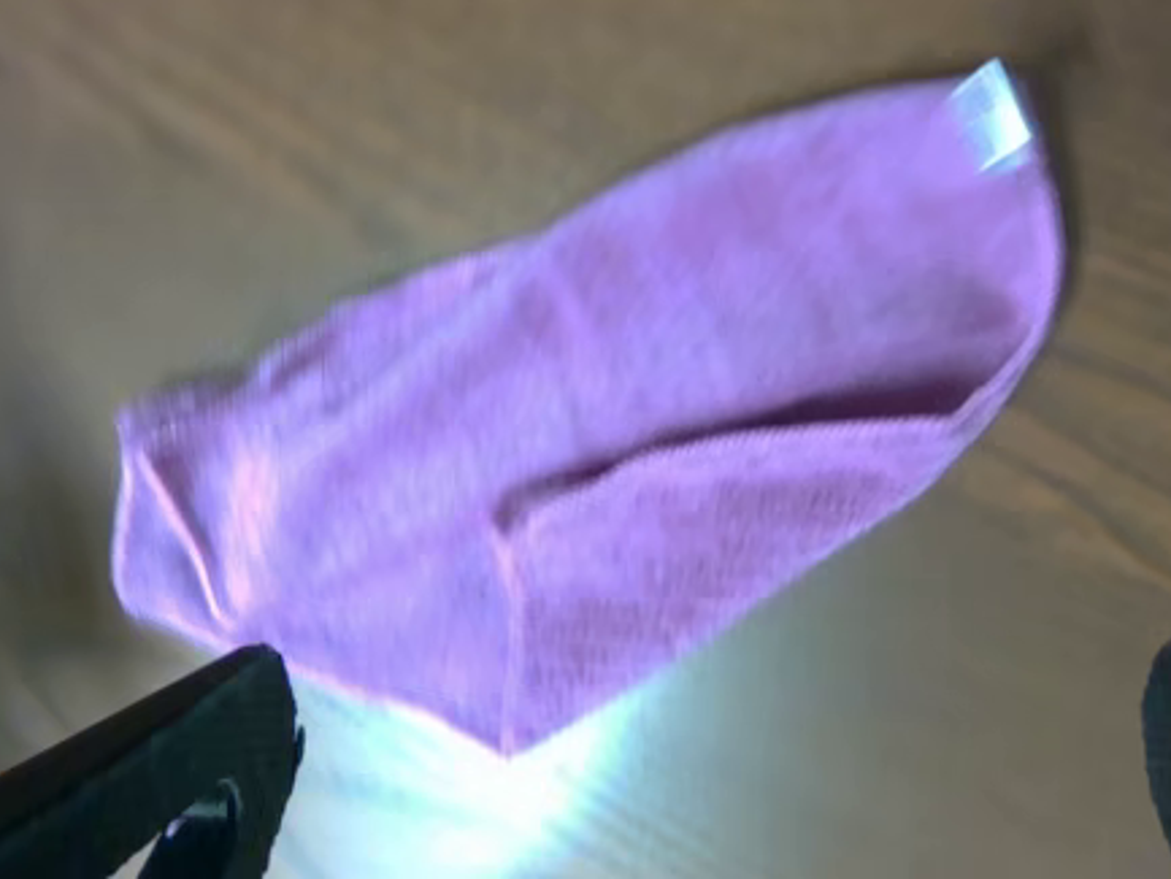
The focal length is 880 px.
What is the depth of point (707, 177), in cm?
27.3
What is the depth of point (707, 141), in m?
0.272
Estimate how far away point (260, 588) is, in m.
0.323
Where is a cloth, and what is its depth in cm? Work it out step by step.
Location: (580, 434)
Endpoints: (515, 241), (705, 636)
Span in the image = sqrt((705 - 515)^2 + (636 - 241)^2) = 438 px
Physical span: about 14.6 cm
Distance = focal length * physical span / span in the image = 880 * 14.6 / 438 = 29.3 cm
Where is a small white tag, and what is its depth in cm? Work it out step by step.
Location: (988, 106)
Endpoints: (973, 77), (1010, 156)
Span in the image = sqrt((1010 - 973)^2 + (156 - 77)^2) = 87 px
Physical span: about 2.5 cm
Distance = focal length * physical span / span in the image = 880 * 2.5 / 87 = 25.3 cm
